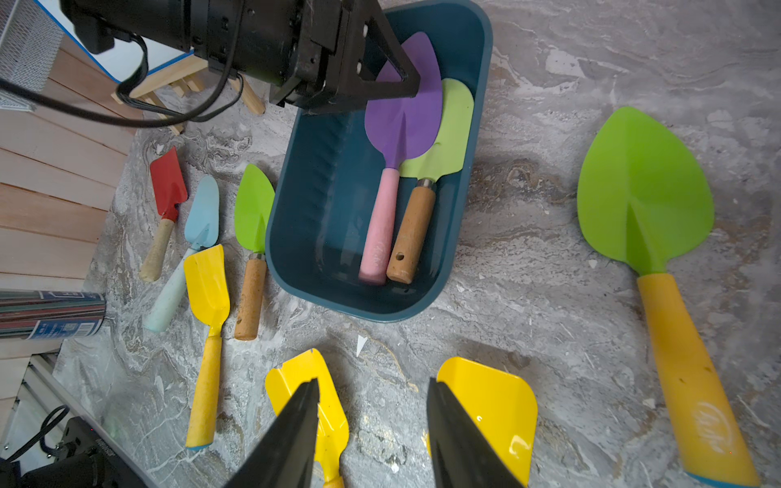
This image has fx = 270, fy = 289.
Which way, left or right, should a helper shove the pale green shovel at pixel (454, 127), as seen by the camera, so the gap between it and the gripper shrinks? left
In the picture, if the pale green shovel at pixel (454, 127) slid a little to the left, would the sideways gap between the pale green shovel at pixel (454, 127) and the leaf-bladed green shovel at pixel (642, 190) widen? yes
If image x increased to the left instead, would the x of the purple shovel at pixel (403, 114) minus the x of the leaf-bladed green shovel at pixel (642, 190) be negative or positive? positive
